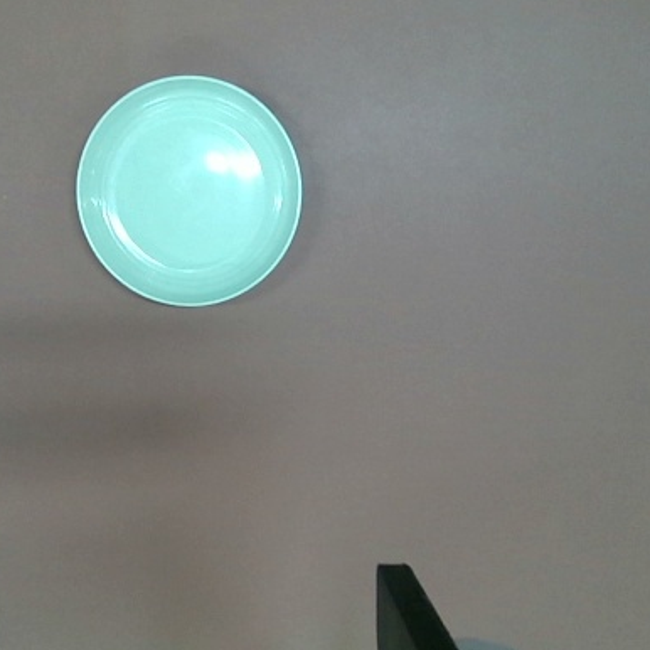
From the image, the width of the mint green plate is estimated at 195 mm.
